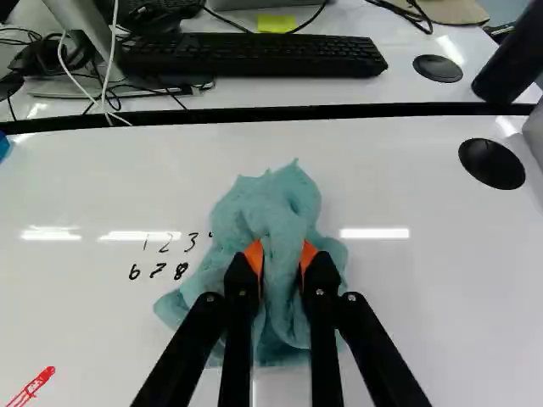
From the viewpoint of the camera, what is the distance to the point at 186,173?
26.3 centimetres

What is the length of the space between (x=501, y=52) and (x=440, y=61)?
0.101 metres

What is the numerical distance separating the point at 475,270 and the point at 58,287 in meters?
0.424

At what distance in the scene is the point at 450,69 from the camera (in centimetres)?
35.8

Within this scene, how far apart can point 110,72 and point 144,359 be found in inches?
15.73

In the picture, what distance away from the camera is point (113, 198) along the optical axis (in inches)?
9.62

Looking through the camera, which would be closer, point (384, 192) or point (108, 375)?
point (108, 375)

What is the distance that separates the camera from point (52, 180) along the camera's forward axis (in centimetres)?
25.6

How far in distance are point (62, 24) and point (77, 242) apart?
29.3 centimetres

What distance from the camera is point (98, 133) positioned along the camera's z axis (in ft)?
0.968

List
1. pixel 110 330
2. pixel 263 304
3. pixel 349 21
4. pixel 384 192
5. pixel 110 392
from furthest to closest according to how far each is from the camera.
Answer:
pixel 349 21 > pixel 384 192 > pixel 110 330 > pixel 110 392 > pixel 263 304

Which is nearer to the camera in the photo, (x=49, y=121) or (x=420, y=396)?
(x=420, y=396)

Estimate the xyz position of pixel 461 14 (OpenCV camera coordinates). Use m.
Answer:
(0.419, -0.451, 0.437)

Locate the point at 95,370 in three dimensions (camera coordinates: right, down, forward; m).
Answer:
(-0.157, 0.136, 0.165)

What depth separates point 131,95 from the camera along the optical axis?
0.322 meters

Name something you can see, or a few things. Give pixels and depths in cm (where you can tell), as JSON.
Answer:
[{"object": "keyboard", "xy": [254, 55], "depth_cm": 32.7}, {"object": "red scribble", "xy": [32, 385]}, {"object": "green towel", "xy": [280, 209], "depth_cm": 16.1}]

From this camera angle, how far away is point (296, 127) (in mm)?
301

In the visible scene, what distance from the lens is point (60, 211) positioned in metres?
0.235
